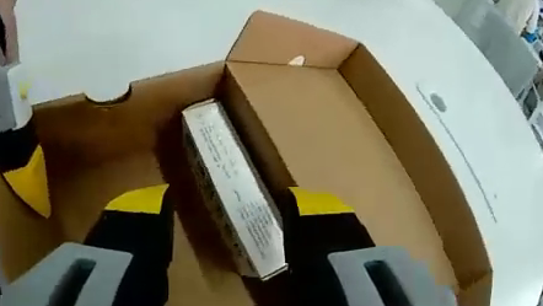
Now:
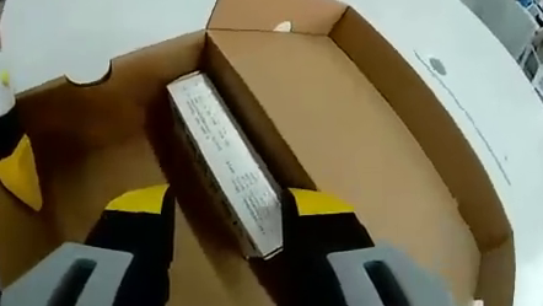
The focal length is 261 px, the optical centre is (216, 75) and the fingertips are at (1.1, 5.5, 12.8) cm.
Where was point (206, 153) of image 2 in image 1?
[215, 179]
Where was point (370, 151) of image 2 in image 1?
[366, 187]
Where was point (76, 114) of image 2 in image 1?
[91, 129]
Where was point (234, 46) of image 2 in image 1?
[250, 78]
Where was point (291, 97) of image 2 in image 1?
[300, 134]
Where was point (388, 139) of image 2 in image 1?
[383, 175]
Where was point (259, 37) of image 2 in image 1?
[274, 70]
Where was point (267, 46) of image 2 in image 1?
[280, 79]
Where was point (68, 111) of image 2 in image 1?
[83, 125]
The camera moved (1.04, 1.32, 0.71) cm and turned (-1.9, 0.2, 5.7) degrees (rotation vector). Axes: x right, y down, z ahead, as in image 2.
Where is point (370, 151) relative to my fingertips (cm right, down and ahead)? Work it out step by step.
In image 1: (366, 187)
Lens distortion: too large to triangulate
Depth ≈ 13.8 cm
Right of the camera ≈ 9.6 cm
Down from the camera ≈ 4.8 cm
Offset = (right, down, depth) - fingertips = (9.6, 4.8, 13.8) - (1.1, 5.5, 12.8) = (8.5, -0.7, 1.0) cm
Between the fingers? no
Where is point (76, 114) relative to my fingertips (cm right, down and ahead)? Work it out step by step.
In image 1: (91, 129)
Lens distortion: too large to triangulate
Depth ≈ 15.0 cm
Right of the camera ≈ -9.0 cm
Down from the camera ≈ 2.5 cm
Offset = (right, down, depth) - fingertips = (-9.0, 2.5, 15.0) - (1.1, 5.5, 12.8) = (-10.1, -3.0, 2.2) cm
Between the fingers? no
